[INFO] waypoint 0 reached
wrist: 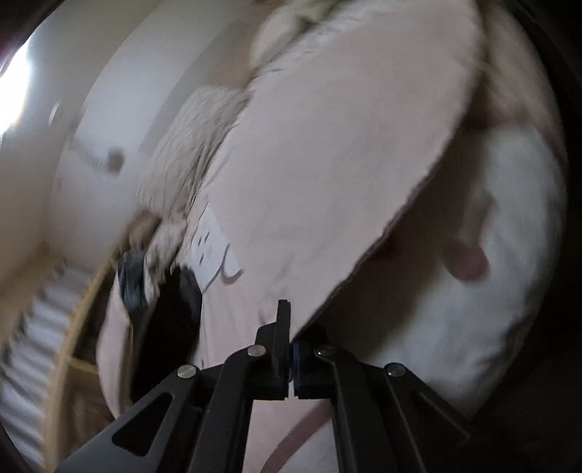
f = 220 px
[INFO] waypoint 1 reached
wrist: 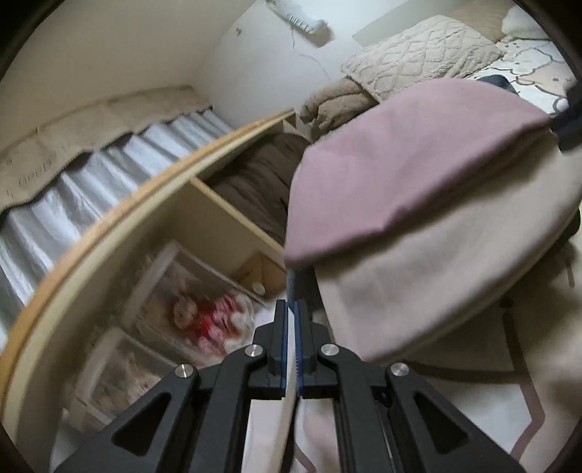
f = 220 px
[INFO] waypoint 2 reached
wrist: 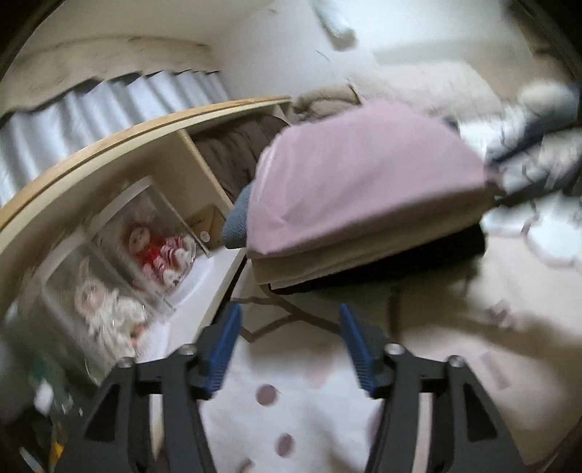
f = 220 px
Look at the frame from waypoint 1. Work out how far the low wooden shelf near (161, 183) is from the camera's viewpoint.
Looks like 0.261 m.
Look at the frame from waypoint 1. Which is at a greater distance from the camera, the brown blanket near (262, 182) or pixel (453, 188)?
The brown blanket near (262, 182).
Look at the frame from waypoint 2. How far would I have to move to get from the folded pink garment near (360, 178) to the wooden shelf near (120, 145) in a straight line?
About 0.303 m, straight-line.
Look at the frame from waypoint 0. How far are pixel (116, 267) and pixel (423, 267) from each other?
Straight line: 1.231 m.
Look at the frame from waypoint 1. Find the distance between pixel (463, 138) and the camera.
About 0.099 m from the camera.
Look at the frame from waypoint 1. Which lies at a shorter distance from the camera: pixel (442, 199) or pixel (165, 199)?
It looks like pixel (442, 199) is nearer.
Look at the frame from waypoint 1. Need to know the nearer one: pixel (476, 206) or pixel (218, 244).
The nearer one is pixel (476, 206).
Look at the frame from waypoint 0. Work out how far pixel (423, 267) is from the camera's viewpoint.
I'd say 0.104 m.
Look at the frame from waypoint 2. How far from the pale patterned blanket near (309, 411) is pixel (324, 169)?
My estimate is 0.221 m.
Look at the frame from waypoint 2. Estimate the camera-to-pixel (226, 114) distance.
About 0.479 m.
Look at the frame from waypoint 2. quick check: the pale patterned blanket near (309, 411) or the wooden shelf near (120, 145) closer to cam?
The pale patterned blanket sits closer.
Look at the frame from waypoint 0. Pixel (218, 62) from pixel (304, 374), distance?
My estimate is 1.606 m.
